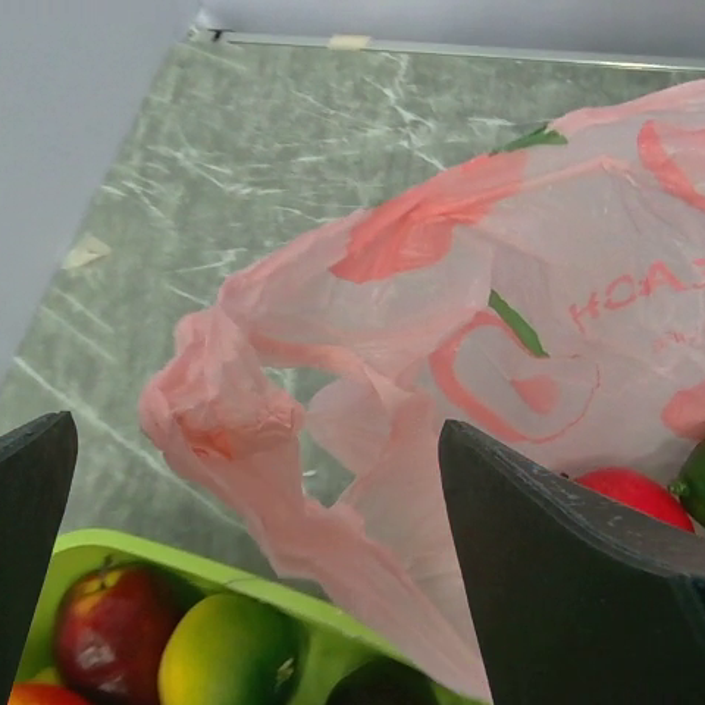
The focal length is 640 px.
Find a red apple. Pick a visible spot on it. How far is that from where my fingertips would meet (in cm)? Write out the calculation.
Where the fingertips would meet: at (255, 431), depth: about 14.9 cm
Red apple: at (121, 610), depth: about 32.6 cm
Forward = object depth - fingertip depth = 32.6 - 14.9 = 17.7 cm
Right of the fingertips: about -7.7 cm
Down from the fingertips: about 11.4 cm
Total distance = sqrt(forward^2 + right^2 + down^2) = sqrt(17.7^2 + (-7.7)^2 + 11.4^2) = 22.4 cm
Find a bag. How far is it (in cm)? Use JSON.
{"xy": [627, 287], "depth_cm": 23.3}
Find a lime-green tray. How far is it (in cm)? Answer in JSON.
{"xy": [82, 542], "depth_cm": 33.6}
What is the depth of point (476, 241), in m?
0.217
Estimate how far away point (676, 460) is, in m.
0.304
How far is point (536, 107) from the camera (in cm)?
45.4
